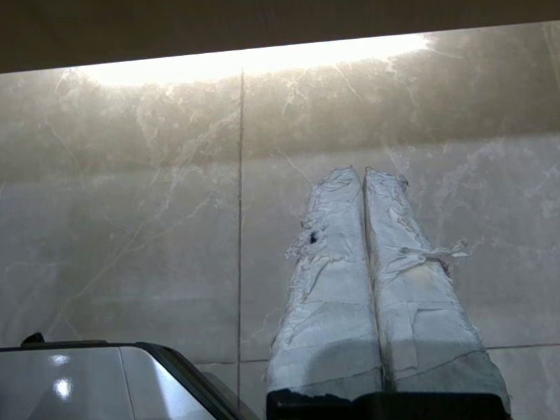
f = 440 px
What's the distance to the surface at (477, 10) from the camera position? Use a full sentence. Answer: From the viewpoint of this photo, the surface at (477, 10) is 51.6 cm away.
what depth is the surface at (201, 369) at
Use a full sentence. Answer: Along the camera's viewing axis, the surface at (201, 369) is 66.8 cm out.
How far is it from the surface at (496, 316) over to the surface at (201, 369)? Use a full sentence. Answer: The surface at (496, 316) and the surface at (201, 369) are 44.1 cm apart.
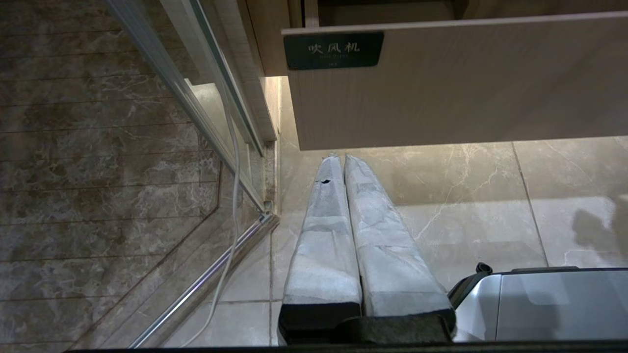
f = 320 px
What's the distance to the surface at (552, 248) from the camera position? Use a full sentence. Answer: From the viewpoint of this photo, the surface at (552, 248) is 65.9 cm away.
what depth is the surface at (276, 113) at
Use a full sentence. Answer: Along the camera's viewing axis, the surface at (276, 113) is 72.5 cm out.
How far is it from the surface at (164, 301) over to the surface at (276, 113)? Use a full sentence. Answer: The surface at (164, 301) and the surface at (276, 113) are 45.6 cm apart.
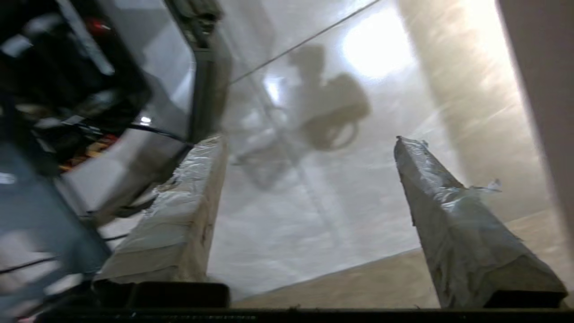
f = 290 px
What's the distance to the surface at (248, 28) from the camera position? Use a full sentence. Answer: From the viewpoint of this photo, the surface at (248, 28) is 61.4 cm away.
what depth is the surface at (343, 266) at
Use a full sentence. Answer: Along the camera's viewing axis, the surface at (343, 266) is 75.5 cm out.
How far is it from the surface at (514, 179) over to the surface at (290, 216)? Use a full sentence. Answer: The surface at (514, 179) and the surface at (290, 216) are 49.3 cm apart.
